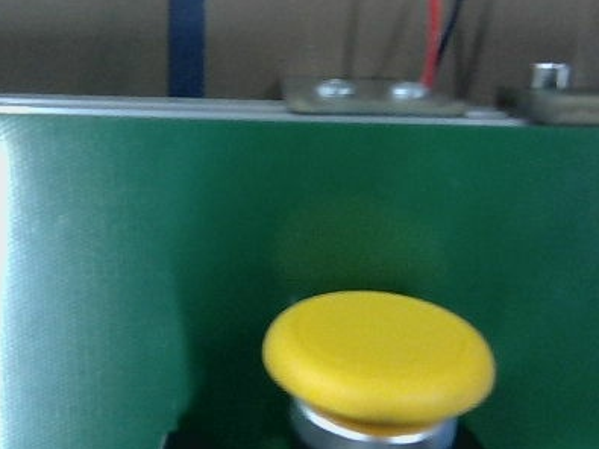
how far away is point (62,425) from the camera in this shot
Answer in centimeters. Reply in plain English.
Point (62,425) lies at roughly 14.9 cm from the camera.
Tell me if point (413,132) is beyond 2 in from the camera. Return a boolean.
true
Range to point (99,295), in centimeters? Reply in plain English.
In camera coordinates, point (99,295) has a depth of 14.1 cm.
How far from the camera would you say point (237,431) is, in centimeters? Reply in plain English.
Point (237,431) has a depth from the camera of 15.0 cm.
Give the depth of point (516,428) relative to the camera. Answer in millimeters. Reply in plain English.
Point (516,428) appears at a camera distance of 152 mm.
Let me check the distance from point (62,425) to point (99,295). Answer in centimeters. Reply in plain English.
The straight-line distance between point (62,425) and point (99,295) is 3.1 cm.
